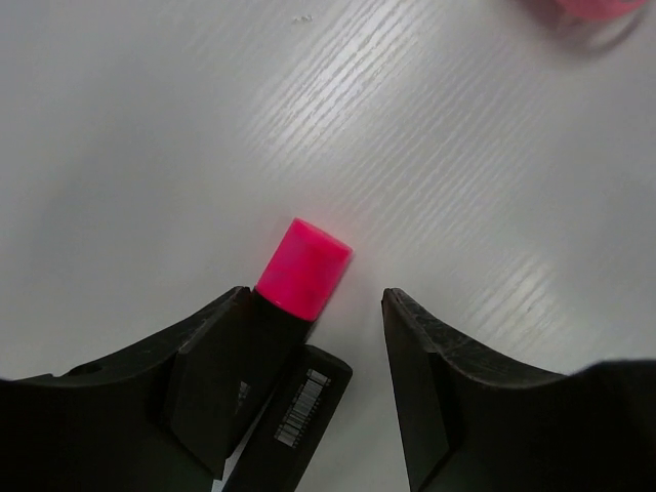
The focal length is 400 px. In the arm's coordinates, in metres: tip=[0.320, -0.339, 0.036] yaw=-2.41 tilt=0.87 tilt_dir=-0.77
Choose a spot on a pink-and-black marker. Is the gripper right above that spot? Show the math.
Pink-and-black marker: at (301, 276)
Spot straight below the gripper: (316, 294)
Error right in the image ≈ -0.005 m
Error up in the image ≈ 0.006 m
Image right, in the arm's axes = (cos(yaw), sin(yaw)) = (cos(-2.41), sin(-2.41)) = (-0.744, -0.668)
Image up, in the arm's axes = (-sin(yaw), cos(yaw)) = (0.668, -0.744)
Move = error right × image right + error up × image up = -0.005 × (-0.744, -0.668) + 0.006 × (0.668, -0.744) = (0.008, -0.001) m
Goal = tip + move = (0.320, -0.339) + (0.008, -0.001) = (0.328, -0.340) m
Length of the move = √(0.008² + (-0.001)²) = 0.008 m
Lined up (within 0.02 m)? 0.008 < 0.02, so yes
